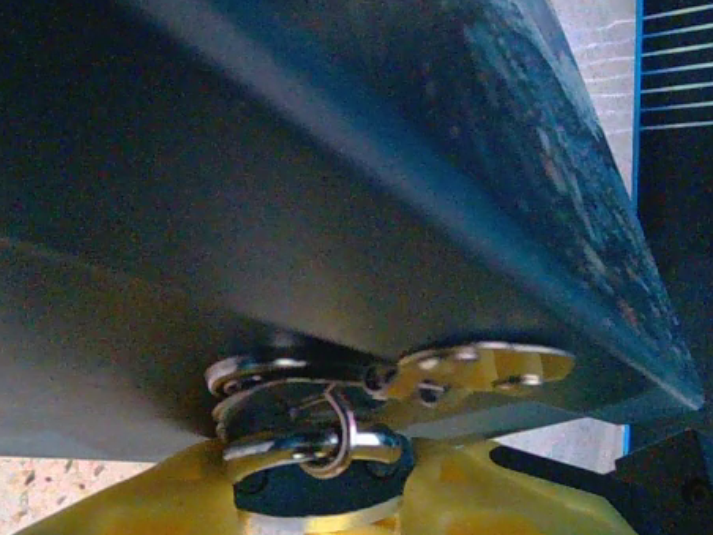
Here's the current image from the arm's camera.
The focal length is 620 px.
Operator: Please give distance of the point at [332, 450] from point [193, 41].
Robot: Approximately 57 mm.
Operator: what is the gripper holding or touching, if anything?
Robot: looks like the shiny metal rings
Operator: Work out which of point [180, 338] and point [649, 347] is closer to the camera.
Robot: Point [180, 338], it seems.
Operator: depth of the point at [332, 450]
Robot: Roughly 77 mm from the viewpoint.
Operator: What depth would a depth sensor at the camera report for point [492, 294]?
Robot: It's roughly 62 mm from the lens.
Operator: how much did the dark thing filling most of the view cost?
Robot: can't tell its price from a photo.
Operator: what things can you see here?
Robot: a big dark smooth object, shiny metal rings, an oval metal piece, yellow gripper fingers, a speckled surface
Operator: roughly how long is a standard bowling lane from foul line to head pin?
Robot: about 60 feet (18 m)
